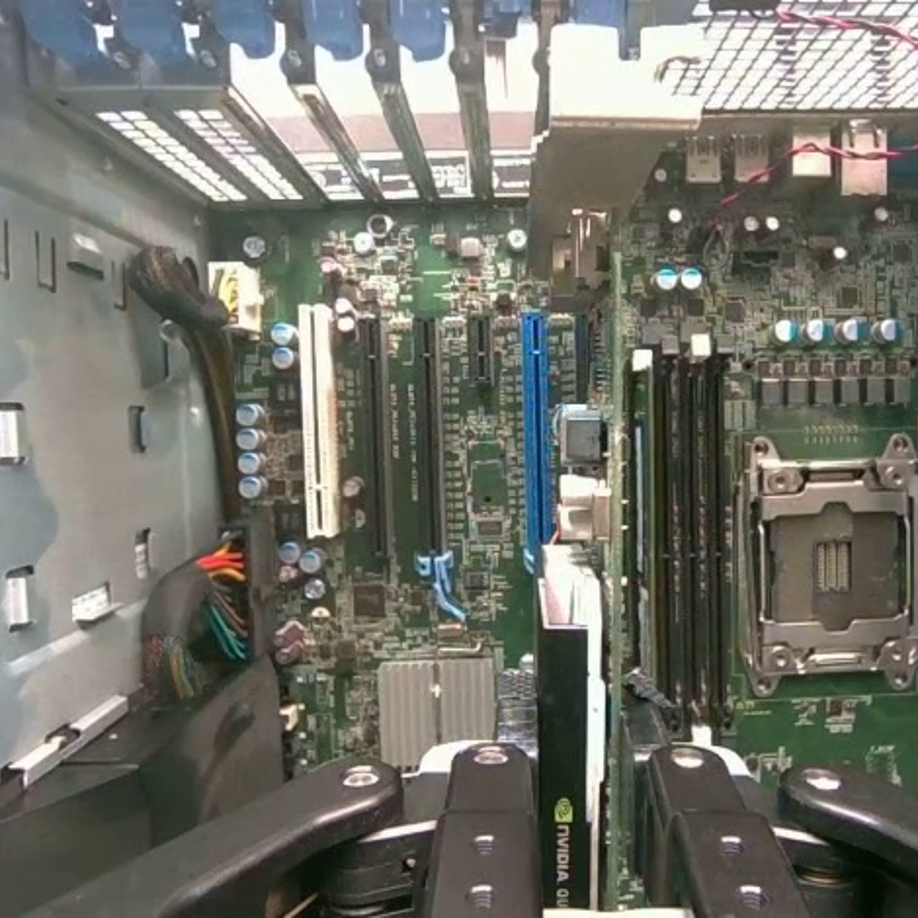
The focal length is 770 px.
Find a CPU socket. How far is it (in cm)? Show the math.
Position in the image: (829, 532)
Endpoints: (830, 461), (835, 670)
Size in the image = sqrt((835 - 830)**2 + (670 - 461)**2) = 209 px
Physical size ~ 8.3 cm
Depth = focal length * physical size / size in the image = 770 * 8.3 / 209 = 30.6 cm
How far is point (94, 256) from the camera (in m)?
0.213
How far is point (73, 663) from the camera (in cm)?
19.7
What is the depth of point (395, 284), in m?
0.294
